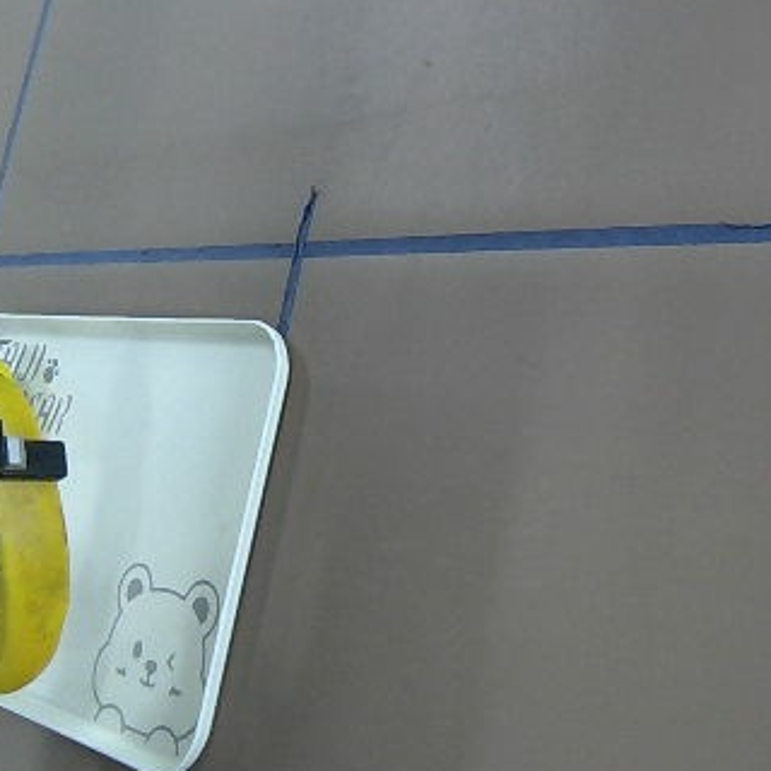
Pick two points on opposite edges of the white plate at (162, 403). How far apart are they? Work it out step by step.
Real size ~ 26.8 cm
Edge pixels: (45, 723), (135, 318)
Size in pixels = sqrt((135 - 45)**2 + (723 - 318)**2) = 415 px
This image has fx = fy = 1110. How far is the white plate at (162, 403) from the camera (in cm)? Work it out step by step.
Depth = focal length * real size / size in pixels = 1110 * 26.8 / 415 = 71.7 cm
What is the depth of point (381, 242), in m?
0.631
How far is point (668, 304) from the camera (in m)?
0.506
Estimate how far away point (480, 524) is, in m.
0.542
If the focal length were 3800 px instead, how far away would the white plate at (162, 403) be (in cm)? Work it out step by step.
Depth = focal length * real size / size in pixels = 3800 * 26.8 / 415 = 245.4 cm
